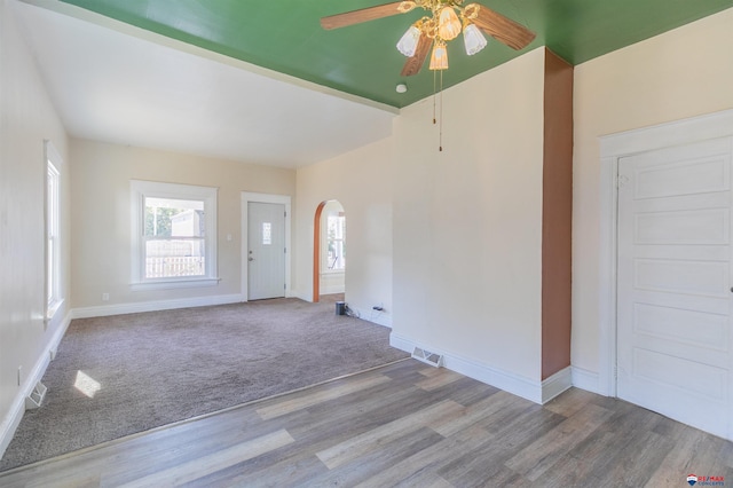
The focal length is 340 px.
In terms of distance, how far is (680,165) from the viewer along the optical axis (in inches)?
95.6

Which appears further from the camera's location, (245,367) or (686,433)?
(245,367)

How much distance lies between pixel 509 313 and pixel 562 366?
2.08 ft

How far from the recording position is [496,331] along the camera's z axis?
2.99 meters

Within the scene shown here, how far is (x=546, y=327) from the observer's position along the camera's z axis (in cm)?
274

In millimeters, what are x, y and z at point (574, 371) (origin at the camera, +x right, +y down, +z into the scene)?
(1785, 1097, 2951)

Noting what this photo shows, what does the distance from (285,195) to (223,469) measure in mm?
5892

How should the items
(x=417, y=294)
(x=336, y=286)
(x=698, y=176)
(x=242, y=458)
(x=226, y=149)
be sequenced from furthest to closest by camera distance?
(x=336, y=286) → (x=226, y=149) → (x=417, y=294) → (x=698, y=176) → (x=242, y=458)

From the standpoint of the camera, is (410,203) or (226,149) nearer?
(410,203)

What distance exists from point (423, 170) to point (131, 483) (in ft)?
10.8

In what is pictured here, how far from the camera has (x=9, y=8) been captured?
7.26 feet

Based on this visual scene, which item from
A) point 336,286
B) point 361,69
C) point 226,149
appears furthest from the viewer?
point 336,286

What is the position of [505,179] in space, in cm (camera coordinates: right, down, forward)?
(118, -55, 292)

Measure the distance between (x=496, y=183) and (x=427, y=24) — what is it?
5.23ft

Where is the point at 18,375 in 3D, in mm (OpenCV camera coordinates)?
(-2426, 915, 2398)

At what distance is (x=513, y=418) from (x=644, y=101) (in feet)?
8.31

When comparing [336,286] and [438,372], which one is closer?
[438,372]

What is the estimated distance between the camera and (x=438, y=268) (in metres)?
3.50

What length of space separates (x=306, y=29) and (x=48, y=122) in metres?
3.06

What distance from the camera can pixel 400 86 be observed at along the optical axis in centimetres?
336

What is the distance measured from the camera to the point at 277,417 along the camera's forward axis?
95.6 inches

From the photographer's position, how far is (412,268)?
12.5ft

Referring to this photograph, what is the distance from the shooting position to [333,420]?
2.39 m
